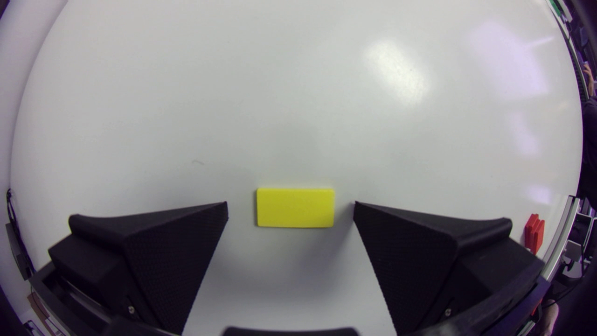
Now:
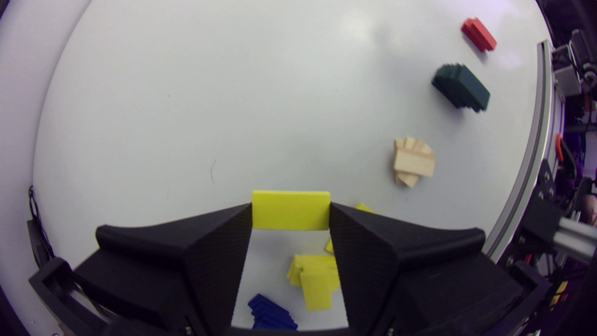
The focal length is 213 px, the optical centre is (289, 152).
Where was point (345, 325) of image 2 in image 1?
out of view
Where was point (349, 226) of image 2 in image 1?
on the gripper
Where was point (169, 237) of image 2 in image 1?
on the gripper
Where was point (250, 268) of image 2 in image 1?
out of view
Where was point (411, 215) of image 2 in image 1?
out of view
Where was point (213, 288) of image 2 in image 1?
on the gripper
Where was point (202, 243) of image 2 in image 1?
on the gripper
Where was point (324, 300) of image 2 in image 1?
out of view
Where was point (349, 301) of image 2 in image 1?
on the gripper
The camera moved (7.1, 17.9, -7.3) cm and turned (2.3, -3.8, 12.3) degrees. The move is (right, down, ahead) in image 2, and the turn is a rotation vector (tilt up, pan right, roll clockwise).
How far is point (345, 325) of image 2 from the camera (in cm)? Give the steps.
Same point in image 1: out of view, so can't triangulate
Depth by eye ≈ 18.0 cm
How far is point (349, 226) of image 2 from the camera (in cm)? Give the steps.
Same point in image 1: it moves with the camera, so can't triangulate
Depth by eye ≈ 9.7 cm
